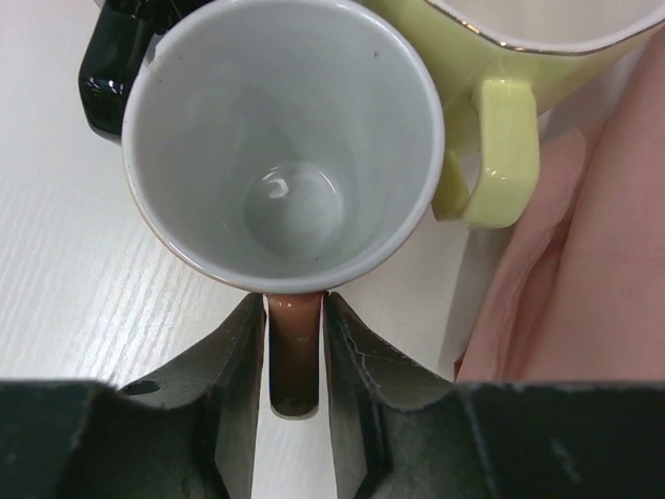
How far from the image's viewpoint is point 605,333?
0.174 metres

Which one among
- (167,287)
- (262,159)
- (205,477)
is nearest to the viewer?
(205,477)

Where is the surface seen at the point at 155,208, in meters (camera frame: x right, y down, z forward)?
(-0.044, -0.010, 0.109)

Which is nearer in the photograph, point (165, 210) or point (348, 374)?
point (348, 374)

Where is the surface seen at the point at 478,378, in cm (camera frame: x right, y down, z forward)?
(6.0, 5.3, 19.2)

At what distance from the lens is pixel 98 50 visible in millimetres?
117

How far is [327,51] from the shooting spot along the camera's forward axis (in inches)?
5.18

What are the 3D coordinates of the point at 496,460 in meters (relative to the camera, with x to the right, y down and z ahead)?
(0.011, 0.015, 0.032)

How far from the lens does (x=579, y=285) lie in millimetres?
176

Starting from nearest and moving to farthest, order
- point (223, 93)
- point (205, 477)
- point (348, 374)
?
1. point (205, 477)
2. point (348, 374)
3. point (223, 93)

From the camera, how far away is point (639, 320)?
0.172 m

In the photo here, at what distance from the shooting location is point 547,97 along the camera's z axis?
13.4 cm

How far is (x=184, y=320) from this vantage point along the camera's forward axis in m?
0.205

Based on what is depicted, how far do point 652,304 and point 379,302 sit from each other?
0.102 m

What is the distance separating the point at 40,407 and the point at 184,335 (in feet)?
0.595

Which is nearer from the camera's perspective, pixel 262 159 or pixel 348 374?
pixel 348 374

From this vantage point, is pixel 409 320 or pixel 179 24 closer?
pixel 179 24

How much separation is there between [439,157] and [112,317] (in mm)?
166

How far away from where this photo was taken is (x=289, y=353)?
13.0 cm

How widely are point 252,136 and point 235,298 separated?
79mm

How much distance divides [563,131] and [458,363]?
0.408 ft

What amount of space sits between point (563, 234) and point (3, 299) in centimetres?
24.8

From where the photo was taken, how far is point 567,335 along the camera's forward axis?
0.582 ft
